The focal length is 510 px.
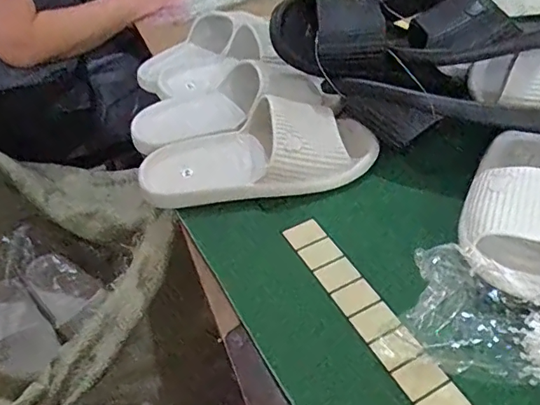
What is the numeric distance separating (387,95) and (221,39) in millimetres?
438

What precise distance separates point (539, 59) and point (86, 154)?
0.855 meters

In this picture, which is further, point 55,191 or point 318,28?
point 55,191

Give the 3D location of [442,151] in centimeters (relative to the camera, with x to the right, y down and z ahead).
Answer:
(20.0, -6.0, 58.3)

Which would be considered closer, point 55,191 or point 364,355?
point 364,355

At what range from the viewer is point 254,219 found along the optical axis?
54.8 cm

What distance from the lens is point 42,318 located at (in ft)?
2.790

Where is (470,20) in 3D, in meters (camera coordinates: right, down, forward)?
(0.235, -0.212, 0.592)

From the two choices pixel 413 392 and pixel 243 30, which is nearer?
pixel 413 392

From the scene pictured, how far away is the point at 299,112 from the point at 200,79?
232 mm

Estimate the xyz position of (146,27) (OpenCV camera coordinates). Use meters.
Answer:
(-0.251, -0.357, 1.053)

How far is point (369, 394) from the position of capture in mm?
410

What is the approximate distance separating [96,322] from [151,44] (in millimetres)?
629

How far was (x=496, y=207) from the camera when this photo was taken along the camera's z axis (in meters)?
0.479

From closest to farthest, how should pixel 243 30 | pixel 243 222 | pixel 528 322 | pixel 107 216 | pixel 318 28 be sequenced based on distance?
pixel 528 322 < pixel 243 222 < pixel 318 28 < pixel 243 30 < pixel 107 216

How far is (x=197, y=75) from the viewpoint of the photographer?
76.6 cm

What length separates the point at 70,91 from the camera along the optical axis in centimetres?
110.7

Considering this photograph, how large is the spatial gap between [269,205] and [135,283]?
0.643 ft

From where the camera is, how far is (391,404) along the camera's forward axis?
0.401 m

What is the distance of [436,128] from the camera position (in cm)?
57.4

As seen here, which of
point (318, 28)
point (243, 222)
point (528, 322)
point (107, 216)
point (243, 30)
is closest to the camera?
point (528, 322)

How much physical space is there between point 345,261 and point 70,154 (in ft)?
2.489

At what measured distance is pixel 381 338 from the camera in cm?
43.9
